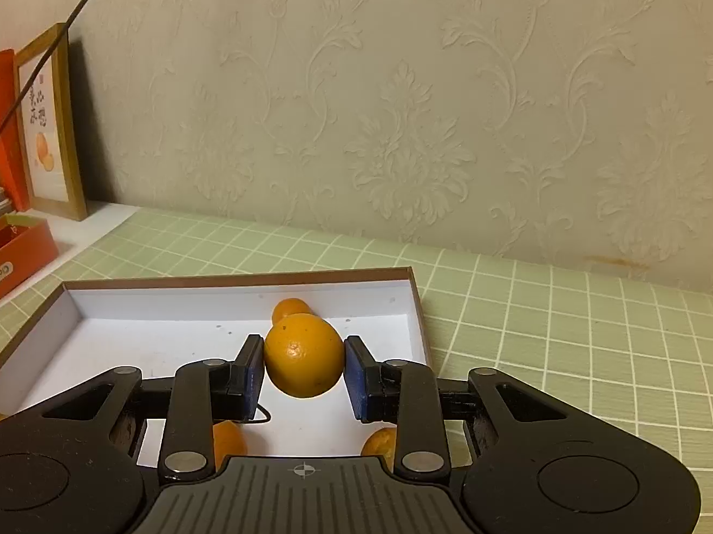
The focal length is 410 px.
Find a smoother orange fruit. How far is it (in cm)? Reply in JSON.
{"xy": [303, 351], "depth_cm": 12.6}
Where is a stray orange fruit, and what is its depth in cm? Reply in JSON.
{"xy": [381, 441], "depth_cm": 18.9}
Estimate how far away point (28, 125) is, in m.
0.65
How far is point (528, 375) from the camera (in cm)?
24.2
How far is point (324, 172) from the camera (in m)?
0.45
